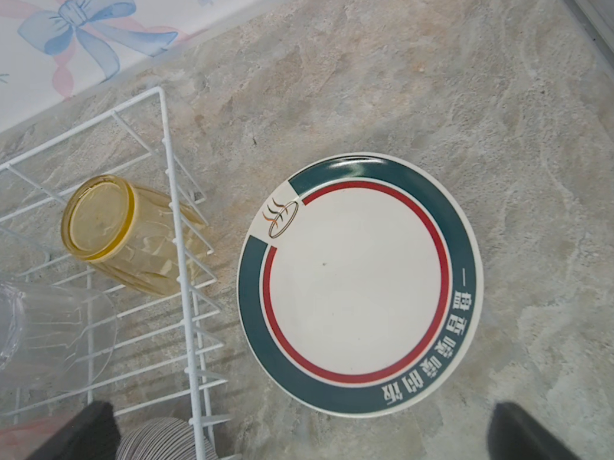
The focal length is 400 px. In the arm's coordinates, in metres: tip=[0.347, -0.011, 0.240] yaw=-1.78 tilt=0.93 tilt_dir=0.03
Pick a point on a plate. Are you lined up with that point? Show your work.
Plate: pixel (361, 262)
Where the gripper would land if lowered straight down: (387, 401)
Error right in the image ≈ -0.013 m
Error up in the image ≈ 0.090 m
Image right, in the arm's axes = (cos(yaw), sin(yaw)) = (cos(-1.78), sin(-1.78)) = (-0.208, -0.978)
Image up, in the arm's axes = (-sin(yaw), cos(yaw)) = (0.978, -0.208)
Move = error right × image right + error up × image up = -0.013 × (-0.208, -0.978) + 0.090 × (0.978, -0.208) = (0.091, -0.006) m
New position = tip + move = (0.347, -0.011) + (0.091, -0.006) = (0.438, -0.017) m
Distance to move = √(0.091² + (-0.006)²) = 0.091 m
Lined up (within 0.02 m)? 0.091 ≥ 0.02, so no
